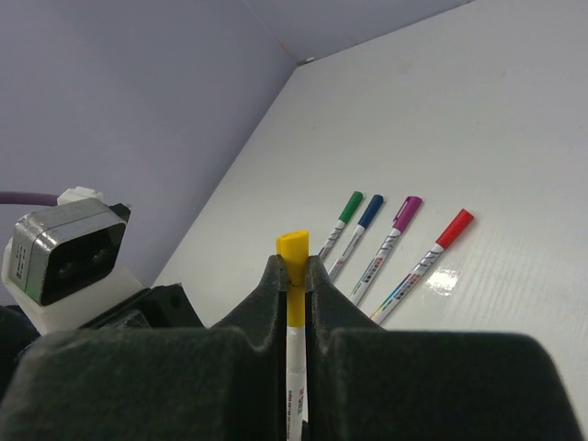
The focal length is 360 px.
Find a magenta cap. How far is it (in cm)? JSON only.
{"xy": [405, 215], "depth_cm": 36.8}
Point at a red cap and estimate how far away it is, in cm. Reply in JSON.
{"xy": [464, 216], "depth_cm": 31.9}
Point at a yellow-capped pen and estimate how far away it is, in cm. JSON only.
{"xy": [292, 243], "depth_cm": 13.8}
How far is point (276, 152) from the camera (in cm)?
68.2
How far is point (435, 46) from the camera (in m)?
0.519
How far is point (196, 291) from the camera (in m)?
0.594
